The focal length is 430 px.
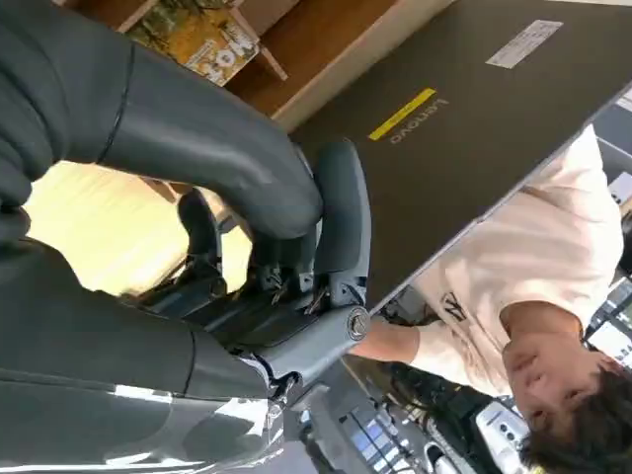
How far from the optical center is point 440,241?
278 mm

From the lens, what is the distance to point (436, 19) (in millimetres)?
471

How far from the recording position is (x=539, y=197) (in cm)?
72.4

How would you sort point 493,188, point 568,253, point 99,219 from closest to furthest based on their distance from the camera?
1. point 493,188
2. point 99,219
3. point 568,253

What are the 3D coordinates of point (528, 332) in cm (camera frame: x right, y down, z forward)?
(36.5, 16.4, 71.7)

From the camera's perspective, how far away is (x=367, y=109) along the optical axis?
0.417 metres

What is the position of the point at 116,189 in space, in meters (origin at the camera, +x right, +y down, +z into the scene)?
(-0.179, -0.043, 0.387)

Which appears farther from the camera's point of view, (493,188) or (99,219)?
(99,219)

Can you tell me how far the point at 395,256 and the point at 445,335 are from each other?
0.620 meters

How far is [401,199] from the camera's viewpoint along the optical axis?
32.0cm

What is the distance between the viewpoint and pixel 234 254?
1.853ft

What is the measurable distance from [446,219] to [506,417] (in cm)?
189.3

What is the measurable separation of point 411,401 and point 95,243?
1.915m

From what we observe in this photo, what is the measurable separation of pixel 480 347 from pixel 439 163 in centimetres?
60.0

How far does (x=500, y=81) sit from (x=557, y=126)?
81 mm

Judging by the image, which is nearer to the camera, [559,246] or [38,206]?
[38,206]

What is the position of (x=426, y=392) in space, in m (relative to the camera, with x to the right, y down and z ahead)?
(0.525, 0.741, 2.005)

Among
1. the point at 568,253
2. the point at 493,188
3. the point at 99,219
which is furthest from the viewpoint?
the point at 568,253

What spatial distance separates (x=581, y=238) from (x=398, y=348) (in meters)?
0.372

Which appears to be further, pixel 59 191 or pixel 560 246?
pixel 560 246

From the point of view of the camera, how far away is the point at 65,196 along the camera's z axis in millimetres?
361

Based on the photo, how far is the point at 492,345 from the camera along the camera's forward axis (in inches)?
31.02

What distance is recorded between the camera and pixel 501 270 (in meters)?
0.761
